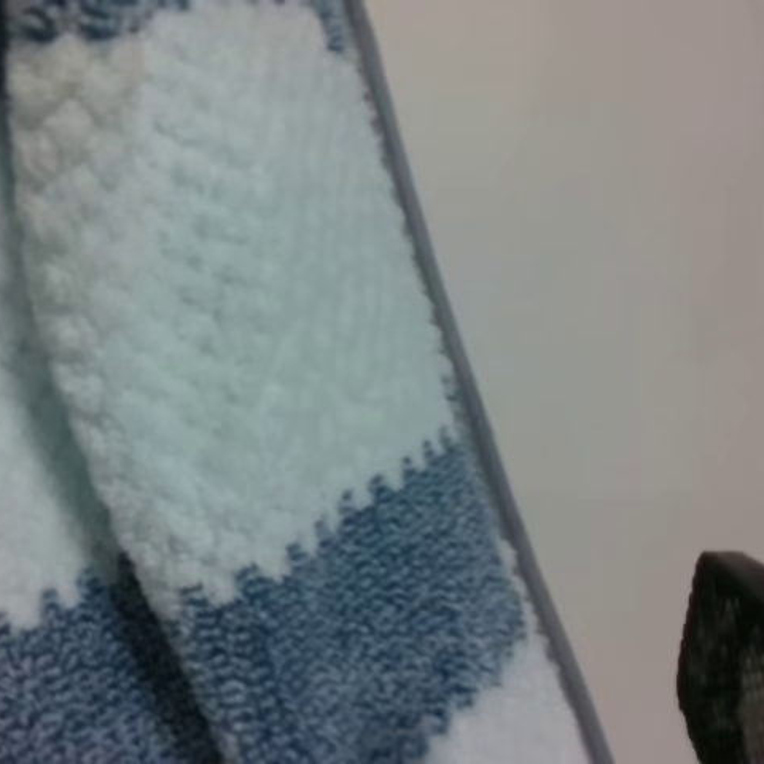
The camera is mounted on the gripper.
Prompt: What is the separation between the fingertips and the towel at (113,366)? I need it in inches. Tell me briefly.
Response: The separation between the fingertips and the towel at (113,366) measures 2.3 inches.

